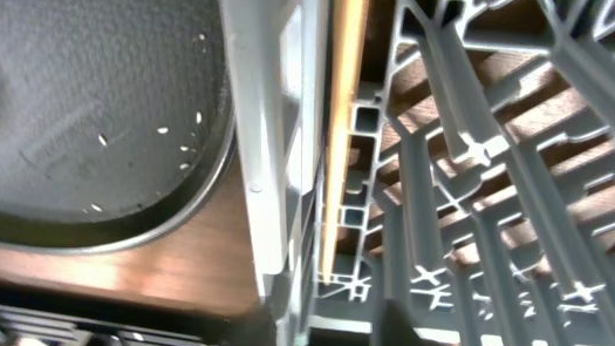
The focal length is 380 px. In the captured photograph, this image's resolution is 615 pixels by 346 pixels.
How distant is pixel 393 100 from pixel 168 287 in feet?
0.866

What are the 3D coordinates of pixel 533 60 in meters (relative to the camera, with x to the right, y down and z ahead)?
(0.095, -0.047, 0.155)

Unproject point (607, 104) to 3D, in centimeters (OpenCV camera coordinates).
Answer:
(9.5, -2.2, 11.6)

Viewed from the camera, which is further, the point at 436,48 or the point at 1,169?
the point at 1,169

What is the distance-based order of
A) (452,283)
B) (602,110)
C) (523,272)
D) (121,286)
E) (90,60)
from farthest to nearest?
(121,286) → (452,283) → (523,272) → (90,60) → (602,110)

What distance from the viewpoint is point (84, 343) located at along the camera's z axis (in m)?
0.372

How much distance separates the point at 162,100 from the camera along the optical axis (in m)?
0.207

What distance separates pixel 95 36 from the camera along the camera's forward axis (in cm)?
18.9

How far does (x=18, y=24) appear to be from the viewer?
0.627ft

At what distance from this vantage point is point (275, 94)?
0.086 meters

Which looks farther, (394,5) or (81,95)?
(81,95)

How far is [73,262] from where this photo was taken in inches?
13.13

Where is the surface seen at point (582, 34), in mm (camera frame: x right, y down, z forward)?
(107, -54, 143)

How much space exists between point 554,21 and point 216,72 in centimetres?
14.8

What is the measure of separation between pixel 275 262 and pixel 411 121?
0.364ft

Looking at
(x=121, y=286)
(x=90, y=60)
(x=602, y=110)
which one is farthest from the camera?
(x=121, y=286)

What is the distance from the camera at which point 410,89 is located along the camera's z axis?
185mm

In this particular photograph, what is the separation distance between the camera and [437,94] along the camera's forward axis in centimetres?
12.1

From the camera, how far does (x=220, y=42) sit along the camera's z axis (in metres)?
0.181

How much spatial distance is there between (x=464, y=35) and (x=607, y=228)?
0.466ft

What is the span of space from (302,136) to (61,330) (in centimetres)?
38.1

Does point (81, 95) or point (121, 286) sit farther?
point (121, 286)

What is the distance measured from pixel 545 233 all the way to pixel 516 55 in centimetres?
7.5
